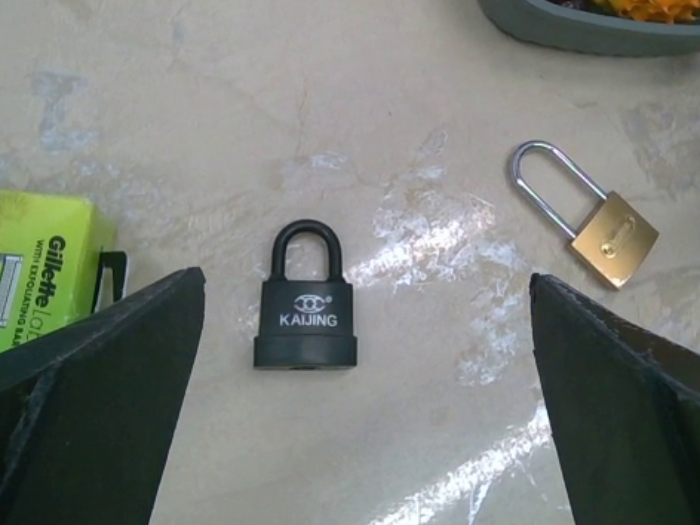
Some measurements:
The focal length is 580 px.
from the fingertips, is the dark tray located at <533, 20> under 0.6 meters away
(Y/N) Y
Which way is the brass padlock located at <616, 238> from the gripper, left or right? right
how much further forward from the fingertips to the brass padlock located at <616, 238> 156 millimeters
